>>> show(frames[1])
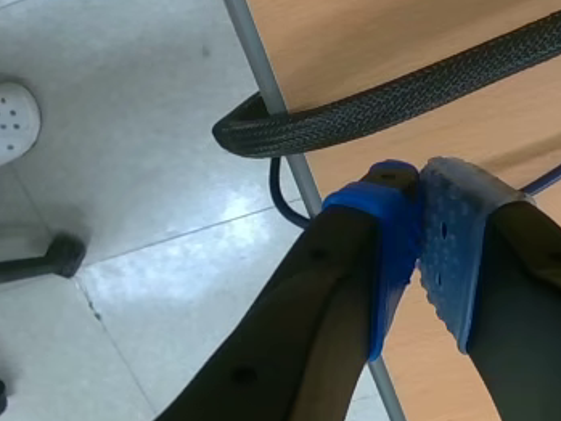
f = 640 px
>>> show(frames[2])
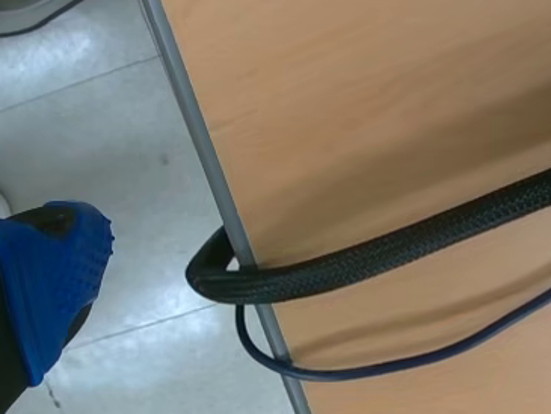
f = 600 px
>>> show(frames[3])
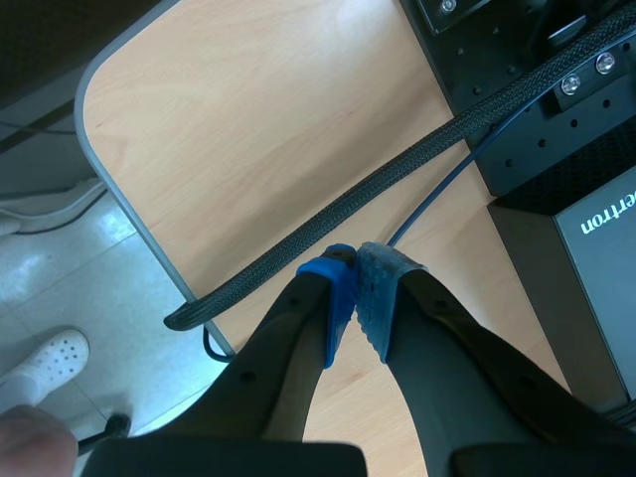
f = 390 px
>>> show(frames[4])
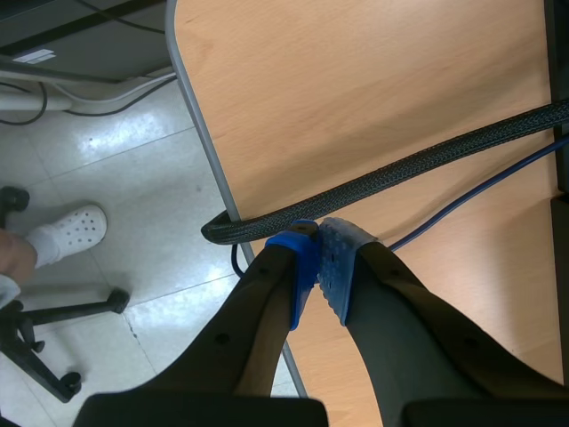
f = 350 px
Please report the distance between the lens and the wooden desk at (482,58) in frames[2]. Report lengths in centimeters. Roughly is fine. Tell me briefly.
Depth: 24cm.
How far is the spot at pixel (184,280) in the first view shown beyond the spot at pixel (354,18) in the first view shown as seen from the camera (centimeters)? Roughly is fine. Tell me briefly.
Looks like 93cm.
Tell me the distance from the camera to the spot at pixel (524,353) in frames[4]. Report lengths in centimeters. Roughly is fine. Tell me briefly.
About 30cm.
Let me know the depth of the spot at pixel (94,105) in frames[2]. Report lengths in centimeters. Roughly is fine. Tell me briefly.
Maybe 97cm.
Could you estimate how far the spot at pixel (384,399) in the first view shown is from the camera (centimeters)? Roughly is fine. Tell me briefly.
Depth: 32cm.
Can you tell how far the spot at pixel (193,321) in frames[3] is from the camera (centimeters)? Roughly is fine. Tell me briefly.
28cm or so.
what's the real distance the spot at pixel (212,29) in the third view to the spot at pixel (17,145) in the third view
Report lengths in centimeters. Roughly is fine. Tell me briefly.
Approximately 41cm.
